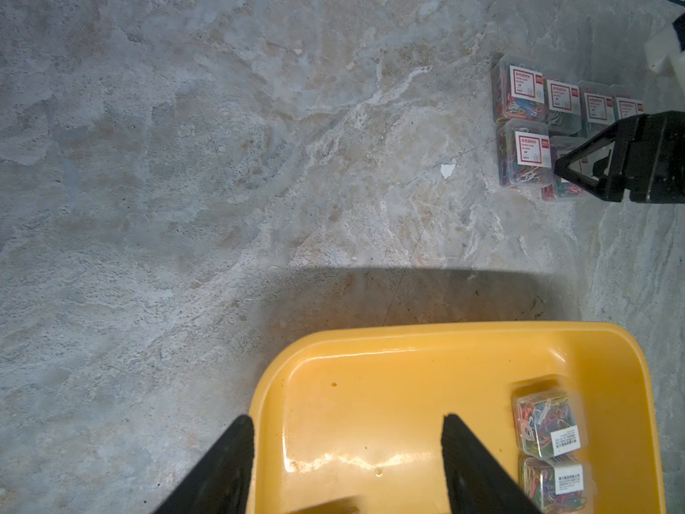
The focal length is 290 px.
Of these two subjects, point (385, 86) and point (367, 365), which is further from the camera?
point (385, 86)

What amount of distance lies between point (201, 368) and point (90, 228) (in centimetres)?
13.3

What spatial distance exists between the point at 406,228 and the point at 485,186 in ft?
0.376

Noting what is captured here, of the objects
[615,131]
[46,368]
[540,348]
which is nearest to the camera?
[46,368]

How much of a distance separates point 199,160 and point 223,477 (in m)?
0.242

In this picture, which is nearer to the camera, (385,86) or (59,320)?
(59,320)

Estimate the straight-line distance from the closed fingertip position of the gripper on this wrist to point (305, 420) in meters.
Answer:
0.167

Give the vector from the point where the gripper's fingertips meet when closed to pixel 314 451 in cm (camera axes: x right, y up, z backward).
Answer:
(-2.4, -9.9, -14.3)

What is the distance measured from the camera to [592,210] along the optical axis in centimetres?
36.5

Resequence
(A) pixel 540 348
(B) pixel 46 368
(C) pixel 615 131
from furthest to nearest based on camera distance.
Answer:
1. (A) pixel 540 348
2. (C) pixel 615 131
3. (B) pixel 46 368

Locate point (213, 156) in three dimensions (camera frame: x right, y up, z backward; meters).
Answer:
(-0.113, 0.082, -0.256)

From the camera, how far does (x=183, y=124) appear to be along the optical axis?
25.3 centimetres

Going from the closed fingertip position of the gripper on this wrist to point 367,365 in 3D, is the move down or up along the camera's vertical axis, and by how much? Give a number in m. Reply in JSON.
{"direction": "down", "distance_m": 0.040}

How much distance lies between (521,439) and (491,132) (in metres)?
0.315

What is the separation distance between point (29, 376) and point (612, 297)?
0.582 metres

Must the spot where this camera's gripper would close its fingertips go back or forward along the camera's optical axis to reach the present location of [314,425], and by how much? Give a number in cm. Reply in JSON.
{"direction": "forward", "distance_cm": 14.6}

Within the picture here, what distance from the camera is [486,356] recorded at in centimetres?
29.2

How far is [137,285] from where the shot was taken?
229 mm

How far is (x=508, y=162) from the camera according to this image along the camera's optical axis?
32.0 cm

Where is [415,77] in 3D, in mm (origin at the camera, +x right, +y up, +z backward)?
(81, 185, -321)

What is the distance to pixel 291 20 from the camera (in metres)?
0.291

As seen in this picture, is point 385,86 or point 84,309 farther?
point 385,86

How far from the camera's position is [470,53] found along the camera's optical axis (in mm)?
345

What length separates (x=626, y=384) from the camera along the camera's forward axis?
0.873 ft

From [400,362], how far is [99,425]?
0.240 m

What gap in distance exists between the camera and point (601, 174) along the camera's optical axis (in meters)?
0.290

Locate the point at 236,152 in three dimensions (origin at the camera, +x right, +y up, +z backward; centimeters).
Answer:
(-9.5, 8.7, -26.1)
